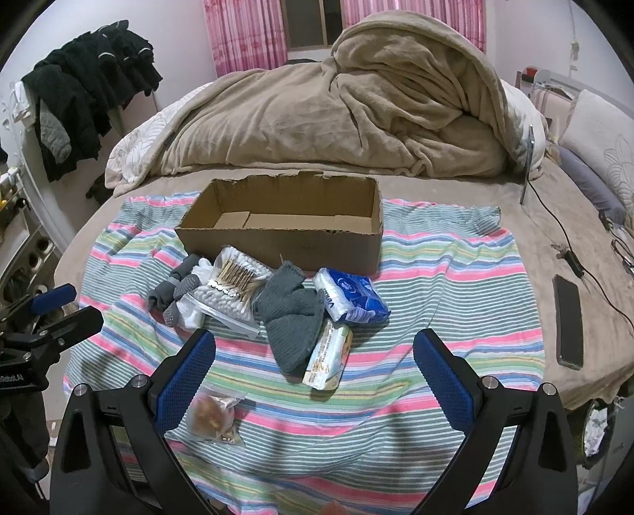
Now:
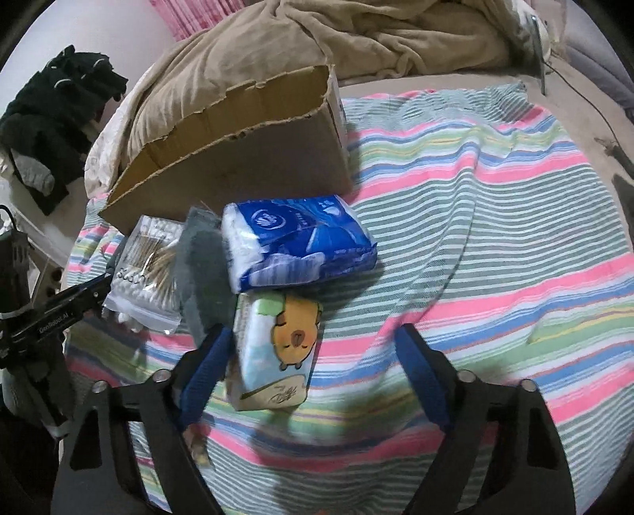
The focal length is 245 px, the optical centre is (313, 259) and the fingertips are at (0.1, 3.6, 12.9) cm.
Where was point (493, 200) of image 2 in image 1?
[454, 291]
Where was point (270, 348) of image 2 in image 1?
[340, 354]
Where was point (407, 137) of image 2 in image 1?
[410, 241]
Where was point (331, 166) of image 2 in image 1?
[371, 260]
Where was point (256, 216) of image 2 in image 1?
[340, 281]
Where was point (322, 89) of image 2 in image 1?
[369, 200]
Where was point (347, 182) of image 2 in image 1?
[375, 269]
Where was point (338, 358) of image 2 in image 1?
[359, 364]
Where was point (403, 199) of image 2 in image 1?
[403, 284]
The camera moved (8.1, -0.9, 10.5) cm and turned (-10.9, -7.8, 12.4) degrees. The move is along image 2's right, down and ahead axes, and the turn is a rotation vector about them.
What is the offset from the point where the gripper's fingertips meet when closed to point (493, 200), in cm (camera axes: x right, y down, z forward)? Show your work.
Same point in image 1: (454, 291)
Lens distortion: too large to triangulate
Depth by eye ≈ 13.3 cm
Right of the camera ≈ 12.6 cm
Down from the camera ≈ -4.2 cm
Offset = (right, down, depth) − fingertips = (12.6, -4.2, 13.3) − (0.1, 3.6, 12.9) = (12.5, -7.8, 0.4) cm
Is that point where the fingertips would close? no
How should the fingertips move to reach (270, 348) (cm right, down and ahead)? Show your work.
Same point in image 1: (340, 354)
Lens distortion: small
Without the rotation = (340, 354) rotated by (10.9, 7.8, -12.4) degrees = (387, 294)
Shift in x = 387 − 270 = 117 px
Pixels from centre = 387 − 313 = 74 px
Depth = (focal length × move right − pixels from centre × move ahead) ÷ shift = (245 × 8.1 − 74 × 10.5) ÷ 117 = (1984.5 − 777) ÷ 117 = 1207.5 ÷ 117 = 10.3 cm
Right of the camera ≈ -1.9 cm
Down from the camera ≈ 4.0 cm
Offset = (right, down, depth) − fingertips = (-1.9, 4.0, 10.3) − (0.1, 3.6, 12.9) = (-2.0, 0.4, -2.6) cm
Is that point where the fingertips would close? maybe
